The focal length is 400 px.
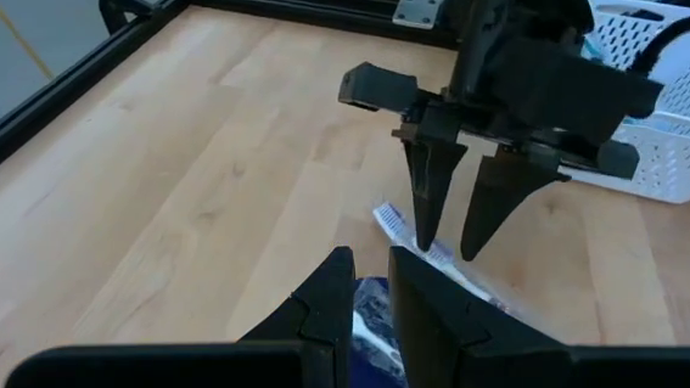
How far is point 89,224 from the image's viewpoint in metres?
0.294

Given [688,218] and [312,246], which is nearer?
[312,246]

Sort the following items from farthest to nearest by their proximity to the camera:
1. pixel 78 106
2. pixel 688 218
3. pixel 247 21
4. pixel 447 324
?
pixel 247 21 → pixel 78 106 → pixel 688 218 → pixel 447 324

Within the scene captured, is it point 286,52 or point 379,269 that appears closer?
point 379,269

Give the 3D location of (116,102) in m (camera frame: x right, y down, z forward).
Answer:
(-0.231, -0.092, 0.387)

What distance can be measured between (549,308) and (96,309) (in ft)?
0.991

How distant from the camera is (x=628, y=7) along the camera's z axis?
389 mm

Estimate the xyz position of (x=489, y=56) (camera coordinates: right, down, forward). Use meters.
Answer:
(0.078, -0.074, 0.213)

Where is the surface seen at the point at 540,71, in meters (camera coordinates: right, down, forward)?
(0.085, -0.053, 0.173)

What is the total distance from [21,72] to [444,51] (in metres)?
2.202

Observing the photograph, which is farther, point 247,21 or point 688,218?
point 247,21

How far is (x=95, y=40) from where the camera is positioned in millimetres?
2022

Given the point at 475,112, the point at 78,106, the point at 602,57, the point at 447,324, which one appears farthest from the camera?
the point at 602,57

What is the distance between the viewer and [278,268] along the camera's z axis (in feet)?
0.916

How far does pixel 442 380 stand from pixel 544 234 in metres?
0.277

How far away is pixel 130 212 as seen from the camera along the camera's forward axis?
304 mm

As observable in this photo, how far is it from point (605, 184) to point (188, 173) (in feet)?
1.161

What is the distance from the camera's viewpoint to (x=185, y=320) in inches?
9.91

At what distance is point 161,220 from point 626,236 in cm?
36.1

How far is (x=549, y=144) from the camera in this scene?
0.764ft

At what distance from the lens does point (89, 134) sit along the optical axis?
357 mm

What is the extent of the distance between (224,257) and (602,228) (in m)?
0.293

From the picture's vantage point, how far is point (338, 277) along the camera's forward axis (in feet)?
0.275
